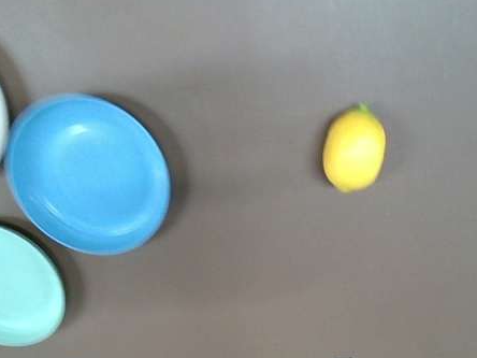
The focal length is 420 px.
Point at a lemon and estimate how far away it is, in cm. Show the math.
Location: (356, 140)
Edge pixels: (350, 191), (358, 106)
Span in pixels = √((358 - 350)² + (191 - 106)²) = 85 px
Physical span ≈ 8.9 cm
Depth = focal length × physical span / span in pixels = 420 × 8.9 / 85 = 44.0 cm
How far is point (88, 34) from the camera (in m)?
0.456
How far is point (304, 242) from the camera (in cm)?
52.8
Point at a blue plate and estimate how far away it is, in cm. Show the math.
Location: (85, 169)
Edge pixels: (24, 111), (150, 236)
Span in pixels = √((150 - 24)² + (236 - 111)²) = 177 px
Physical span ≈ 20.5 cm
Depth = focal length × physical span / span in pixels = 420 × 20.5 / 177 = 48.6 cm
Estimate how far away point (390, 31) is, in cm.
42.5
